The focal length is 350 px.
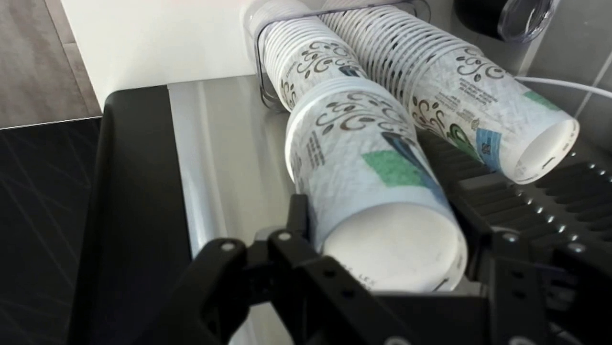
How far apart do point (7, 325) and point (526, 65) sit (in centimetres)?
169.3

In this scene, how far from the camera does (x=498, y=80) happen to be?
281 millimetres

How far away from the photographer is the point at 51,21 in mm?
1085

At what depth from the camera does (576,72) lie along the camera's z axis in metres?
0.487

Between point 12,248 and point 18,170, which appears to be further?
point 12,248

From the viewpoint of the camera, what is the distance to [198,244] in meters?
0.269

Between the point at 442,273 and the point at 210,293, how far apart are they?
0.106m

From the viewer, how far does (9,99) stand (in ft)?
3.845

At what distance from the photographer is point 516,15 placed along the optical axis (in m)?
0.467

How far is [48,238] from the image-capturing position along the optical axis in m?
1.531

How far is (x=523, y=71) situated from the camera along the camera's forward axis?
0.548 metres

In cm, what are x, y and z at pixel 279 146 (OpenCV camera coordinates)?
(-3.0, -3.0, 37.3)

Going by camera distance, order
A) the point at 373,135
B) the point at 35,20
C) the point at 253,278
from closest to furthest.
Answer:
the point at 253,278
the point at 373,135
the point at 35,20

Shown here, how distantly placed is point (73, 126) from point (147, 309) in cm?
132.9

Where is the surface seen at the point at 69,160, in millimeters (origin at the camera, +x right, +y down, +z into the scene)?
(-924, -52, 1359)

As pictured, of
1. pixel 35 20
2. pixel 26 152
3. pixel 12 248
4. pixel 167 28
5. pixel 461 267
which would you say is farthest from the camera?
pixel 12 248

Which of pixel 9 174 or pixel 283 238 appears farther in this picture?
pixel 9 174

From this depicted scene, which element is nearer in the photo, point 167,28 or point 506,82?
point 506,82

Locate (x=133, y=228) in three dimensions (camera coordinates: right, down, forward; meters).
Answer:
(-0.139, 0.043, 0.279)

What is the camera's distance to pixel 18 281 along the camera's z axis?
137.0cm

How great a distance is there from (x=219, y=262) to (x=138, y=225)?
0.208 metres

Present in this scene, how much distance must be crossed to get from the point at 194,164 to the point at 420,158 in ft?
0.780

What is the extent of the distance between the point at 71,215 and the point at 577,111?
5.710 feet
